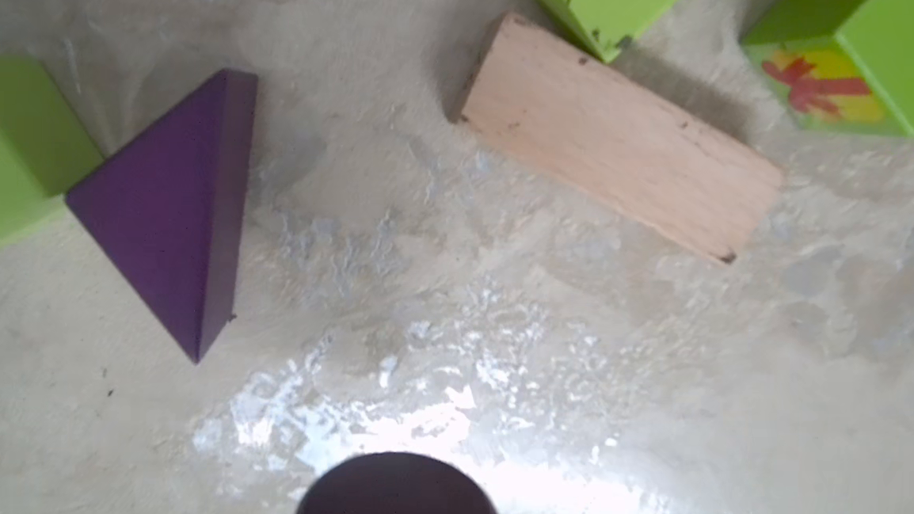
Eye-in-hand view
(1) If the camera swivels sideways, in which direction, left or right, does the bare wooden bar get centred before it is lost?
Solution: right
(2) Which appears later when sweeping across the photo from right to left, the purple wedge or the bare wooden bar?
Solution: the purple wedge
